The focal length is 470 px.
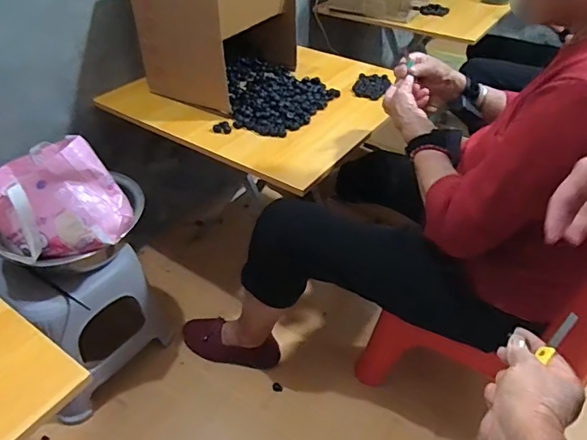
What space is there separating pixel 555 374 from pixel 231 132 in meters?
0.756

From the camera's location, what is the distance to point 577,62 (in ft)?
1.868

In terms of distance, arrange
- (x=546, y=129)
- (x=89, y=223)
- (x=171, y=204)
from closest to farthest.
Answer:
(x=546, y=129) → (x=89, y=223) → (x=171, y=204)

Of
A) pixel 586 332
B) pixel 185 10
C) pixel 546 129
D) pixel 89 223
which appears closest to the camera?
pixel 546 129

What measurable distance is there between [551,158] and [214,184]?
992mm

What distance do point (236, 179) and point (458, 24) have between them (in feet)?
3.116

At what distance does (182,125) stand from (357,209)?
47.1 cm

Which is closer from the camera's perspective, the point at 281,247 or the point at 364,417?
the point at 281,247

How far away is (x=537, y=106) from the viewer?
0.600 meters

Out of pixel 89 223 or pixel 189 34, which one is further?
pixel 189 34

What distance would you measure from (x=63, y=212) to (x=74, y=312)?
0.661 ft

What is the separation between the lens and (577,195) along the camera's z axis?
1.539 ft

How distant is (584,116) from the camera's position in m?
0.561

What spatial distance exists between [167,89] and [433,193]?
0.707 m

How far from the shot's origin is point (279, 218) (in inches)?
35.77

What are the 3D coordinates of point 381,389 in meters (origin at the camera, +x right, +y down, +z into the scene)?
(0.193, 0.373, 1.062)

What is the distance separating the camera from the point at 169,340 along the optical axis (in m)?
1.157

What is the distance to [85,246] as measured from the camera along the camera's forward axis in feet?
2.775

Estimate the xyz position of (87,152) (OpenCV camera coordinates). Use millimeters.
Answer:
(-377, -125, 852)

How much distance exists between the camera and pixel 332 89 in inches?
45.19

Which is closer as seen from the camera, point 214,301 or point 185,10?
point 185,10

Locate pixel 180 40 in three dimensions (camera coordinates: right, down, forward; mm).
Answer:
(-249, -394, 1017)

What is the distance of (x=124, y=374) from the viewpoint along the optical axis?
1069mm
